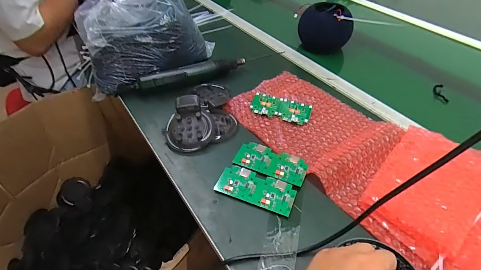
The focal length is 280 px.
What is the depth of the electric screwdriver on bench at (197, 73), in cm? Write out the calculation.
Endpoints: (137, 84), (245, 60)
Real size ≈ 24.1 cm
Size in pixels = √((245 − 137)² + (84 − 60)²) = 111 px
Depth = focal length × real size ÷ size in pixels = 280 × 24.1 ÷ 111 = 60.8 cm
